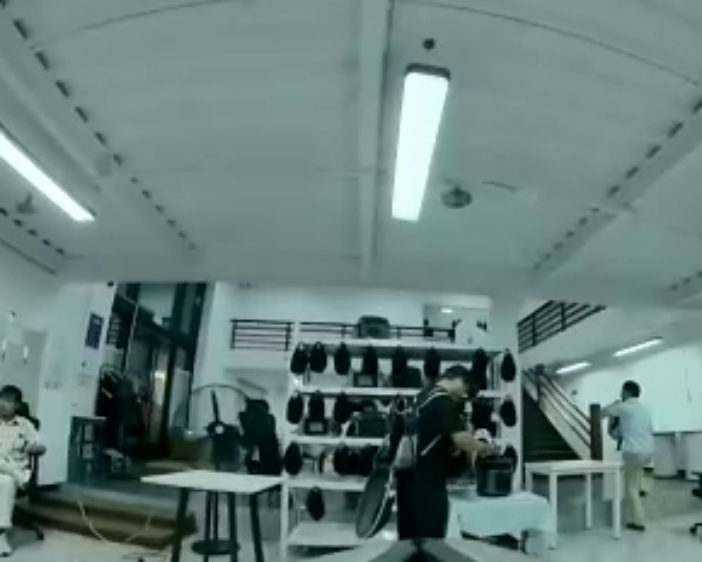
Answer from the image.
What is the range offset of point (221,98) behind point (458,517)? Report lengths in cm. 40cm
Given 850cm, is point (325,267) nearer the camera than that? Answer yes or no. Yes
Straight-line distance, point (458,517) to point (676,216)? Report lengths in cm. 307cm
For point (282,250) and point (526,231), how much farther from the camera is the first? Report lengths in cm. 76cm
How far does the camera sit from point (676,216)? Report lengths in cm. 245cm
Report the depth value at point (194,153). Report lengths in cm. 265cm
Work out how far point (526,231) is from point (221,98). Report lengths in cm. 266cm
